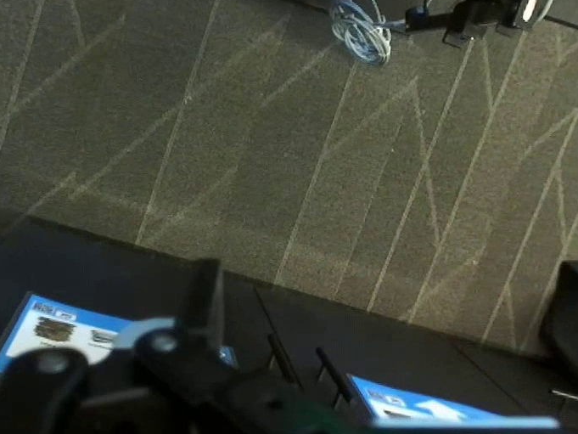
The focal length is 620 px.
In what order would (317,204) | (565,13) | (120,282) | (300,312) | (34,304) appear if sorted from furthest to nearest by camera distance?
(317,204), (300,312), (120,282), (34,304), (565,13)

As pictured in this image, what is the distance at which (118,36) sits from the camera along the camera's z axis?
1172 mm

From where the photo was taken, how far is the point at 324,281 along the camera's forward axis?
1.364m

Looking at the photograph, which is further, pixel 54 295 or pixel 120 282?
pixel 120 282

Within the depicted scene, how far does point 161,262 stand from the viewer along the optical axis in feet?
3.876

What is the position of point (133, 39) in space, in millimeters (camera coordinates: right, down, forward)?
(-299, -342, 1178)

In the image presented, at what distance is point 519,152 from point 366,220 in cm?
36.6

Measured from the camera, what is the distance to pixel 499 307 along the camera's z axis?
1.445 meters

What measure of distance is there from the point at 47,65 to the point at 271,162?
0.473 m

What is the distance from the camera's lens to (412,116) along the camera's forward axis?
1.307 metres

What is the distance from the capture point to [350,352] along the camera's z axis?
1048 mm

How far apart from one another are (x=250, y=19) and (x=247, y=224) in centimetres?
41.5

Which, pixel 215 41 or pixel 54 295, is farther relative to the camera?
pixel 215 41

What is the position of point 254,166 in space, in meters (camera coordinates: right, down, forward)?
(-0.072, -0.105, 1.278)

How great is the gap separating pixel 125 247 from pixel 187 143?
0.809 ft

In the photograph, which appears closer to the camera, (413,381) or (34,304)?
(34,304)

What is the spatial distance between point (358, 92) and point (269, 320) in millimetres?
513

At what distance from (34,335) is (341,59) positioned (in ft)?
2.656

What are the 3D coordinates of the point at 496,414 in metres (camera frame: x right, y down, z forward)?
(0.322, 0.305, 0.988)

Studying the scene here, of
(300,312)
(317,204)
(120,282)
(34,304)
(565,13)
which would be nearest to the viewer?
(565,13)

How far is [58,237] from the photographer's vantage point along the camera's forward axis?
110.8 cm

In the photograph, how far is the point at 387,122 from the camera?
130.2 cm

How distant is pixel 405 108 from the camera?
129.9 cm
